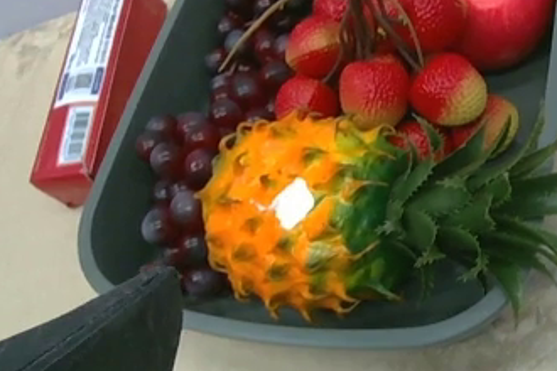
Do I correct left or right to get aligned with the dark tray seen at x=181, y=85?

Left.

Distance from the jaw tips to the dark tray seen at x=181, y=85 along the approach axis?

25.7 cm.

